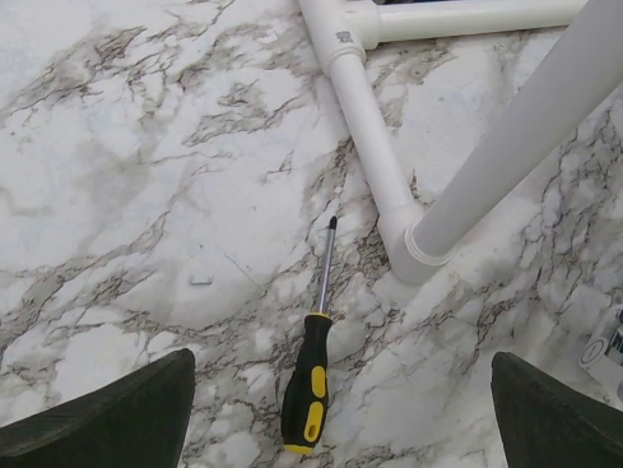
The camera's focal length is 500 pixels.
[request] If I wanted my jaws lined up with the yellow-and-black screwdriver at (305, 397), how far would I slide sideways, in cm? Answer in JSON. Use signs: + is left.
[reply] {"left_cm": 3}
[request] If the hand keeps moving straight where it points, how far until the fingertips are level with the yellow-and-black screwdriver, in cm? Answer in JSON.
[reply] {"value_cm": 6}
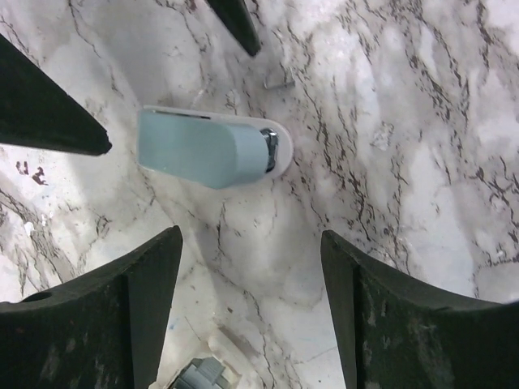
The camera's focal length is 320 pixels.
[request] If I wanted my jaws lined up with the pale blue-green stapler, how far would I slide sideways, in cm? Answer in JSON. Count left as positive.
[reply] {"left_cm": 1}
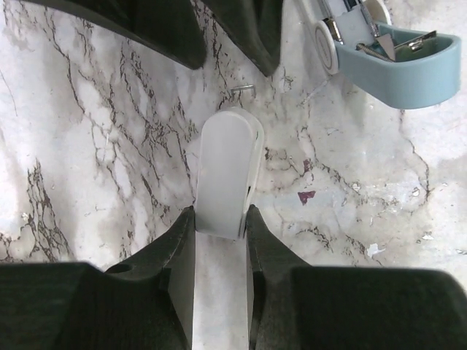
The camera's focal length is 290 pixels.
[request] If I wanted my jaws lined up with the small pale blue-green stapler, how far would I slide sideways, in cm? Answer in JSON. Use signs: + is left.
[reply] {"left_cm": -6}
